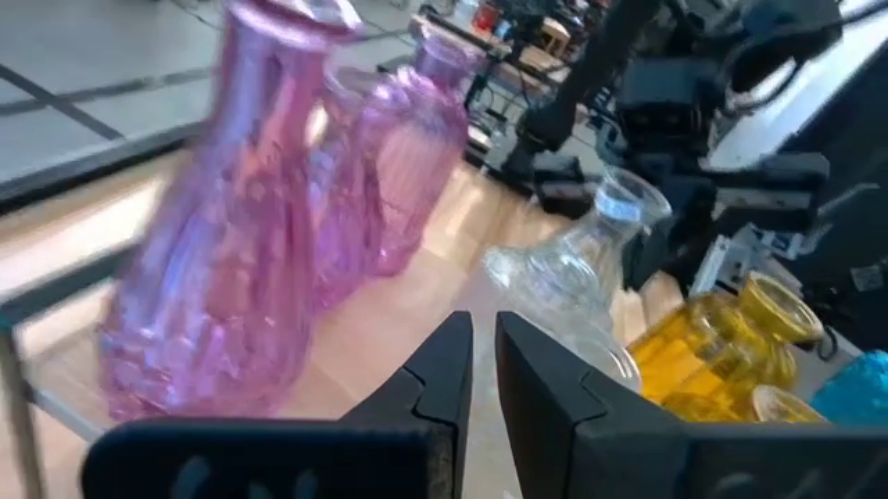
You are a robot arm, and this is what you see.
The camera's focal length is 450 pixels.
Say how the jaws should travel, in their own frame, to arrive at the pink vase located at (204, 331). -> 3.3 in left, 0.5 in down, 0.9 in forward
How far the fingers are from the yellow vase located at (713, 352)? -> ~5.5 in
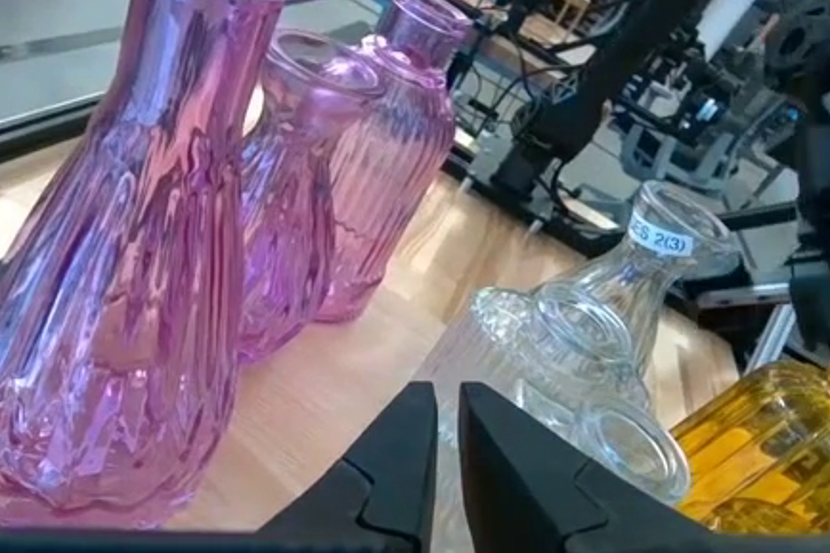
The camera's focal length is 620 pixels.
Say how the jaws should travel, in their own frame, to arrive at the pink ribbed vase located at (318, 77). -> 1.3 in left, 2.2 in up, 3.5 in forward
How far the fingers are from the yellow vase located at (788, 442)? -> ~5.7 in
